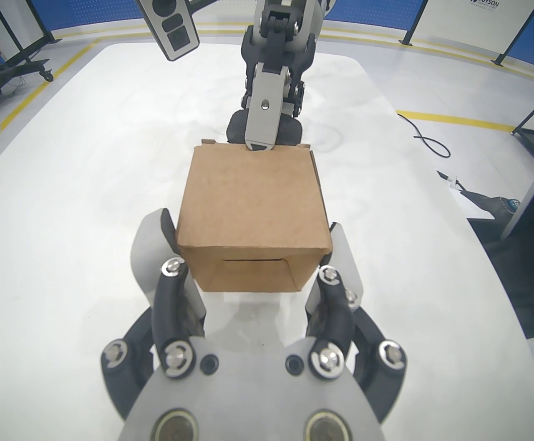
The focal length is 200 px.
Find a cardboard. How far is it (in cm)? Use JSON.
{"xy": [253, 229], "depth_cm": 10.0}
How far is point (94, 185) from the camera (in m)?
0.213
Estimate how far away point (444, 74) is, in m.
1.854
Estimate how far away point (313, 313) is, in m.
0.084
